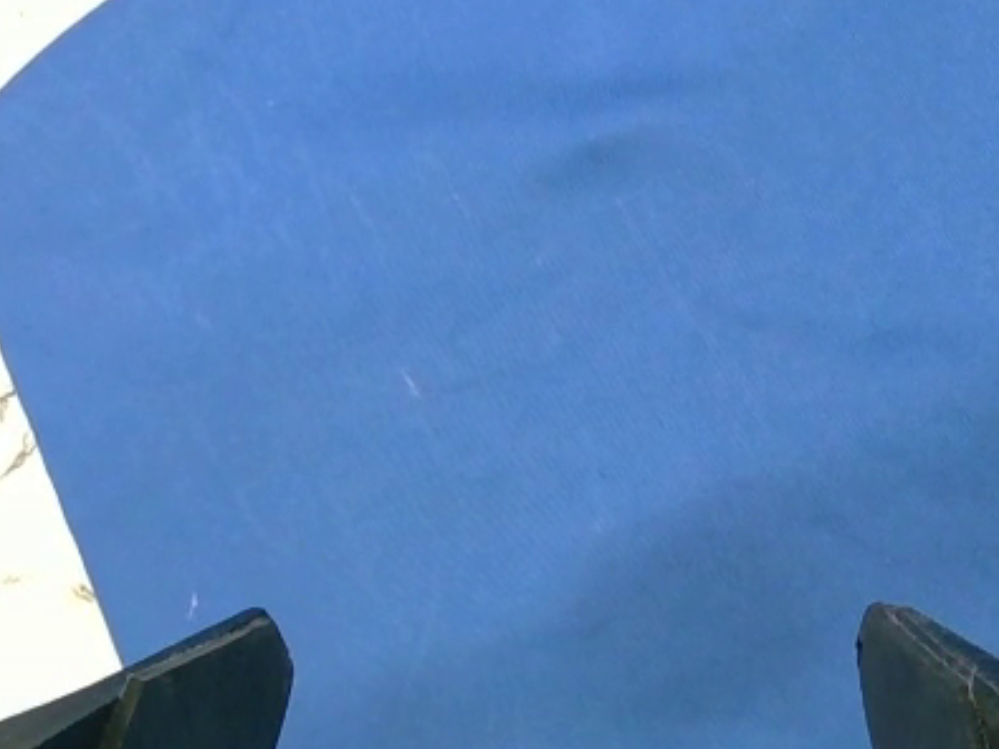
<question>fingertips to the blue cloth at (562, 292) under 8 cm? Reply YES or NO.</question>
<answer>NO</answer>
